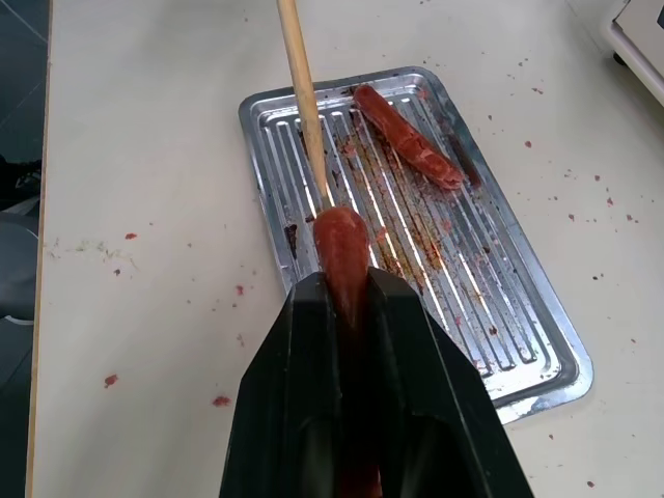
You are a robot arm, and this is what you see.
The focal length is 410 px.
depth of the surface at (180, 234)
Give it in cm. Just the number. 22.7
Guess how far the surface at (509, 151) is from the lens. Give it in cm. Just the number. 26.1
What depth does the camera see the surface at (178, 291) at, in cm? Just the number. 21.5
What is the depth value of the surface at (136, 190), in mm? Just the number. 237
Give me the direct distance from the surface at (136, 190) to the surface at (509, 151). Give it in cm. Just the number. 22.9
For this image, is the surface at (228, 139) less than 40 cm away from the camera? yes
